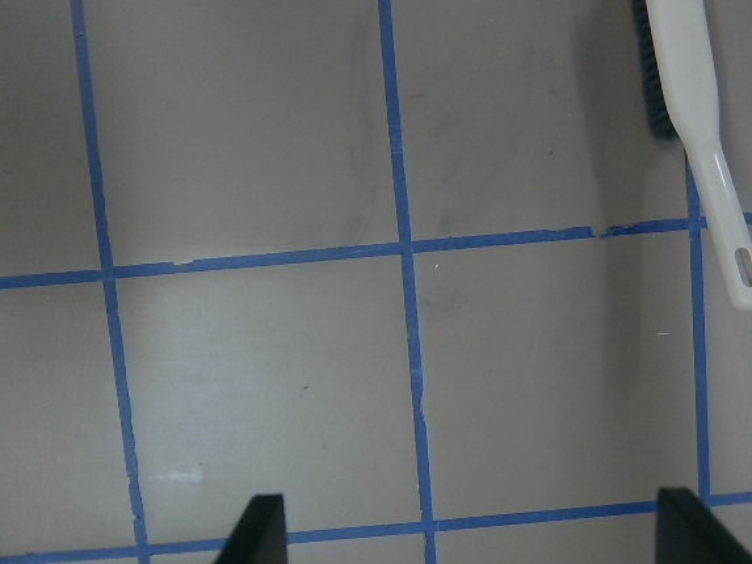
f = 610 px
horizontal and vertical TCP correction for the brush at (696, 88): Right by 19 cm / up by 17 cm
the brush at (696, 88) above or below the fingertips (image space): Above
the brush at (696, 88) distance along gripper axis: 30 cm
